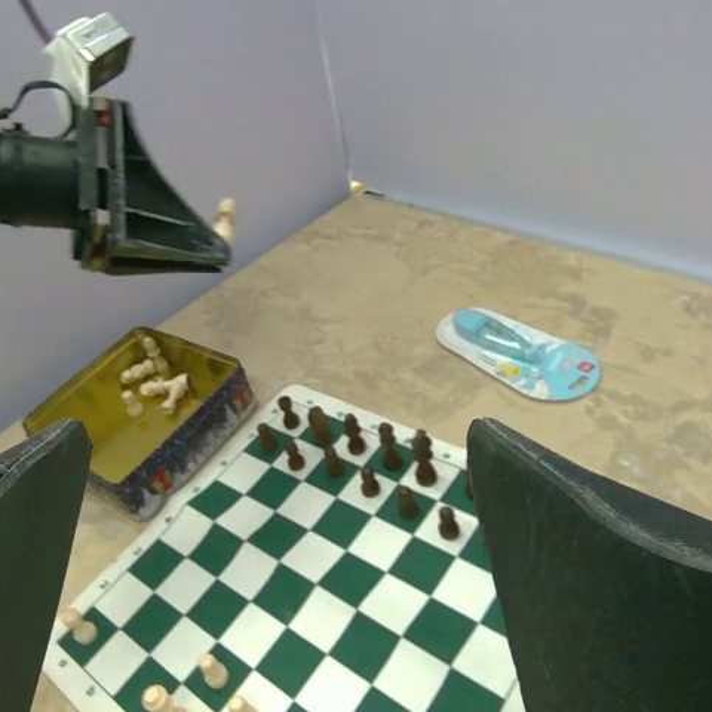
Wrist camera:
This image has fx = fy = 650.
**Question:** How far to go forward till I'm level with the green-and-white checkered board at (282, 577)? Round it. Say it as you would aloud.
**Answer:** ten centimetres

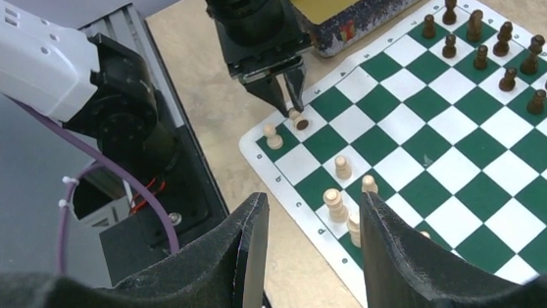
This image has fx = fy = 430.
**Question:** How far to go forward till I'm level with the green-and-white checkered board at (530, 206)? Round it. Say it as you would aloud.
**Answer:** twelve centimetres

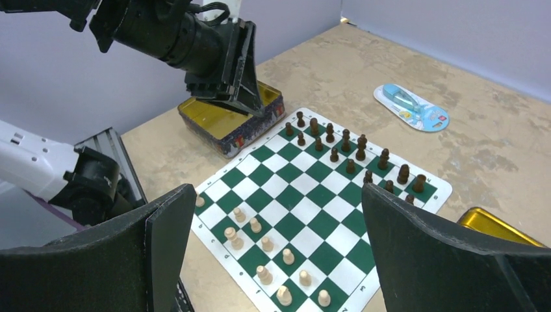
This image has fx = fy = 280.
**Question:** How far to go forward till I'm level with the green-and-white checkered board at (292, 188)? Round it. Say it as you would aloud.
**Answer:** eighteen centimetres

